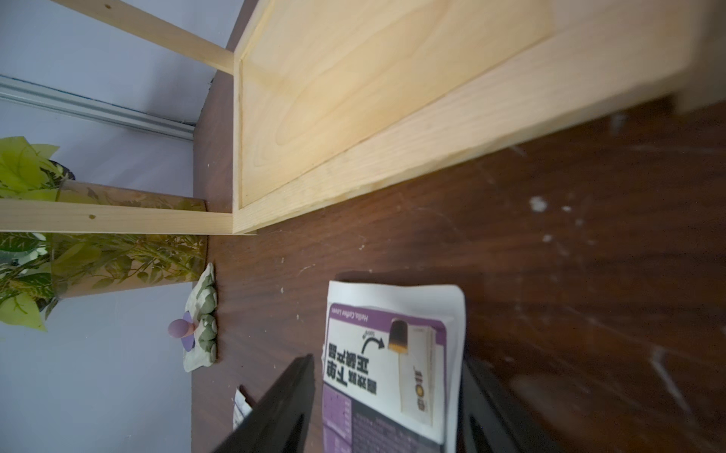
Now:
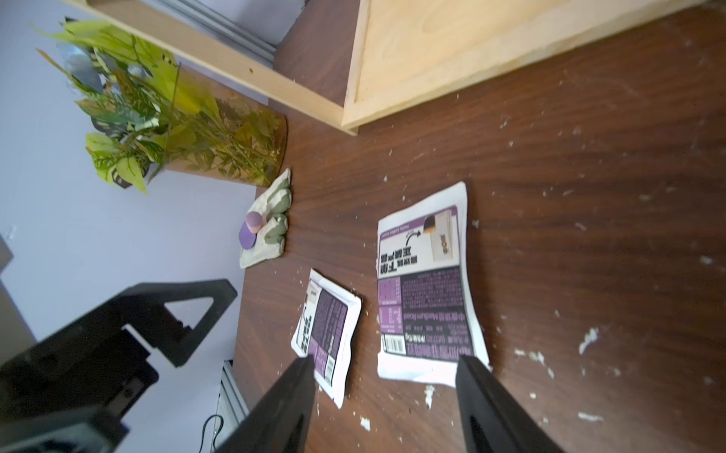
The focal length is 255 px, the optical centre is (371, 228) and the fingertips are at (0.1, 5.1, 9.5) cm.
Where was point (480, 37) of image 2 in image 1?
[316, 160]
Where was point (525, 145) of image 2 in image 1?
[382, 274]
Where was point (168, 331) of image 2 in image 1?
out of view
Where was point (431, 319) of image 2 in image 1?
out of view
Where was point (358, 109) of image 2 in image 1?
[242, 218]
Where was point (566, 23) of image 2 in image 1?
[370, 166]
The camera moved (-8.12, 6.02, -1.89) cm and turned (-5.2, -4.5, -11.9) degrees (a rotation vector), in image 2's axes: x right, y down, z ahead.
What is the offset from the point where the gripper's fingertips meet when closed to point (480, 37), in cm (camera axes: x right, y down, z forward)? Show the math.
In image 1: (316, 160)
Lens distortion: small
With the camera's turn undone = (316, 160) rotated by (5.2, 4.5, 11.9) degrees = (353, 128)
Disparity in x = 353 - 480 = -127 px
Pixels from centre = 353 - 371 = -18 px
Depth = (focal length * move right - pixels from centre * move ahead) / disparity = (255 * (-8.12) - (-18) * (-1.89)) / (-127) = (-2070.6 - 34.02) / (-127) = -2104.62 / (-127) = 16.6 cm
Right of the camera ~ 7.0 cm
Down from the camera ~ -11.7 cm
From the fingertips = (right, down, depth) - fingertips = (7.0, -11.7, 16.6) - (0.1, 5.1, 9.5) = (6.9, -16.8, 7.1) cm
Between the fingers? no
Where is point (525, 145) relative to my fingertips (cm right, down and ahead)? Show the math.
In image 1: (382, 274)
Lens distortion: small
With the camera's turn undone = (382, 274) rotated by (5.2, 4.5, 11.9) degrees = (394, 254)
Disparity in x = 394 - 525 = -131 px
Pixels from centre = 394 - 371 = 23 px
Depth = (focal length * move right - pixels from centre * move ahead) / disparity = (255 * (-8.12) - 23 * (-1.89)) / (-131) = (-2070.6 - (-43.47)) / (-131) = -2027.13 / (-131) = 15.5 cm
Right of the camera ~ 9.3 cm
Down from the camera ~ -4.7 cm
From the fingertips = (right, down, depth) - fingertips = (9.3, -4.7, 15.5) - (0.1, 5.1, 9.5) = (9.2, -9.8, 6.0) cm
Between the fingers? no
